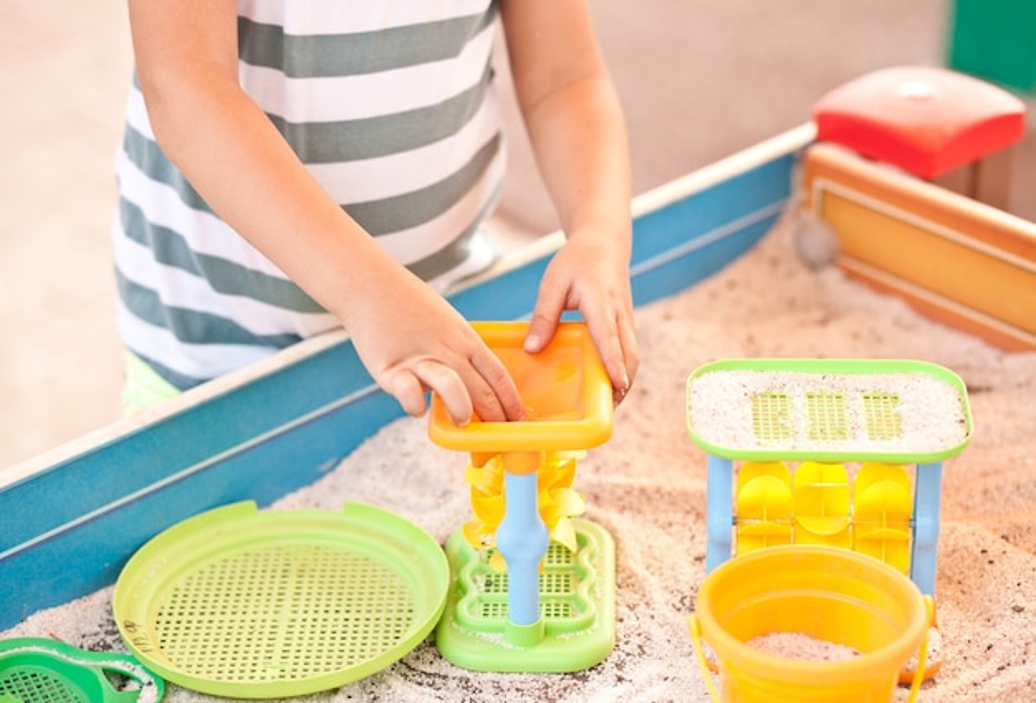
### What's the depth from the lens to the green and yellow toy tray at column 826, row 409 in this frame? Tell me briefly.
Close to 1.46 meters.

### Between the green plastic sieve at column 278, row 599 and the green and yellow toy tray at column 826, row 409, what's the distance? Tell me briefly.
Straight line: 0.37 meters.

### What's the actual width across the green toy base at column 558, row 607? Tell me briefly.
roughly 0.12 meters

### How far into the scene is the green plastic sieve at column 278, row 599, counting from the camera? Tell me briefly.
Around 1.53 meters.

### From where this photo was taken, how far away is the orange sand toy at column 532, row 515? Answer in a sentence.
I'd say 1.41 meters.

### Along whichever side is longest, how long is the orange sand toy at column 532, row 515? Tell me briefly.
Roughly 0.21 meters.

